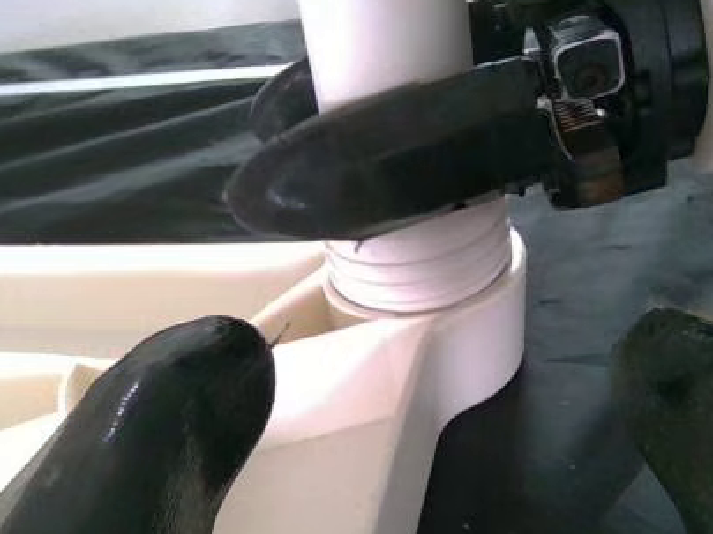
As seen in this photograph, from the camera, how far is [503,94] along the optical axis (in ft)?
0.458

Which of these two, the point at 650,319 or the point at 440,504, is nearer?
the point at 650,319

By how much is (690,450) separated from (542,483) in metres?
0.123

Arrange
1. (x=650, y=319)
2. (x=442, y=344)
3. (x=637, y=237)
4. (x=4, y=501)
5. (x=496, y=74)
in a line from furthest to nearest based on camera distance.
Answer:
(x=637, y=237), (x=442, y=344), (x=496, y=74), (x=650, y=319), (x=4, y=501)

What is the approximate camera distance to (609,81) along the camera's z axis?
134mm

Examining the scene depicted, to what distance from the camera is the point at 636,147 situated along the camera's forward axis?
143 mm

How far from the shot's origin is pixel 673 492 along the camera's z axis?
86 mm

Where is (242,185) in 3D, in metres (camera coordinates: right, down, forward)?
(-0.025, -0.018, 0.156)

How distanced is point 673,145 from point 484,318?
0.252 ft

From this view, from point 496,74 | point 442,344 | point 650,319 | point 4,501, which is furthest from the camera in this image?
point 442,344

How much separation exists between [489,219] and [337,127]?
2.28 inches

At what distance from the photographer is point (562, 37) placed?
0.134 meters

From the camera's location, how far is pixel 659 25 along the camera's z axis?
0.431ft

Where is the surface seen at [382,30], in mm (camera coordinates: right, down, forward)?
(6, -50, 153)

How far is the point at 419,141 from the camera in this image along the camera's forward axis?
144mm

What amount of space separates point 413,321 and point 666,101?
0.086 m

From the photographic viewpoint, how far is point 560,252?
28.9 centimetres

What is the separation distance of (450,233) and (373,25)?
55mm

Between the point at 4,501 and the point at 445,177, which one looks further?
the point at 445,177

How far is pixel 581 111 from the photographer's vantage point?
14.0 cm

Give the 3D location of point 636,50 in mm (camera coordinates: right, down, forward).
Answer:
(52, -41, 133)

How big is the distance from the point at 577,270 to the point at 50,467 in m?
0.243

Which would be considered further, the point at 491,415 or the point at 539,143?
the point at 491,415
